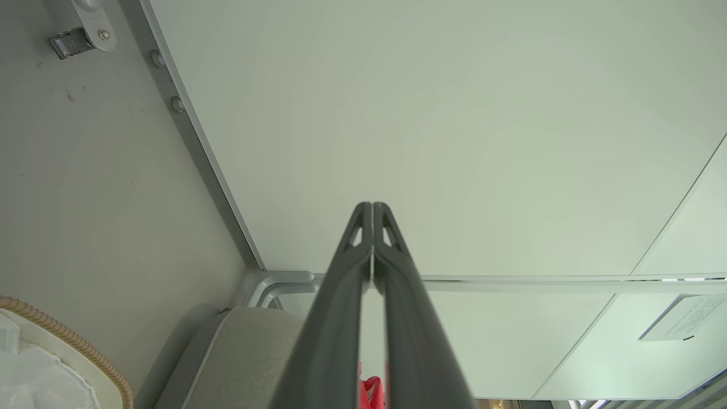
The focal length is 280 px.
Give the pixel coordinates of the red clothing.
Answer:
[371, 391]

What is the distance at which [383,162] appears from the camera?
0.629 meters

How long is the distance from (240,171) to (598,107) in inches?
30.41

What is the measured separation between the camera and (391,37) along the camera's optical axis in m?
0.479

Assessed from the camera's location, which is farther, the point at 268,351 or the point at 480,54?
the point at 268,351

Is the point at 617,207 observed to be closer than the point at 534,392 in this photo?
Yes

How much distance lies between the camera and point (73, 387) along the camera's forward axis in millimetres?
323

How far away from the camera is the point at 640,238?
67.3 centimetres

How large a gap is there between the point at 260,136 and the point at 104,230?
334 mm

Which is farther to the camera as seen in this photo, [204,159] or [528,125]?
[204,159]

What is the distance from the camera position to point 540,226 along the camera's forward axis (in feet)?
2.246

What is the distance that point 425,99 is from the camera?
53.6 cm

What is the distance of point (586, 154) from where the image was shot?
0.559 metres

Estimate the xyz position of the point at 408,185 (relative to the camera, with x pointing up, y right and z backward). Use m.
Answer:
(0.024, 0.108, -0.659)

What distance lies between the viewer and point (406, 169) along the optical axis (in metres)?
0.633

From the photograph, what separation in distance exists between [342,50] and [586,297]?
982 millimetres

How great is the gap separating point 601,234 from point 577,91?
0.405 metres

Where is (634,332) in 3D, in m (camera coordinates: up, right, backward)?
(-0.470, 0.925, -0.888)
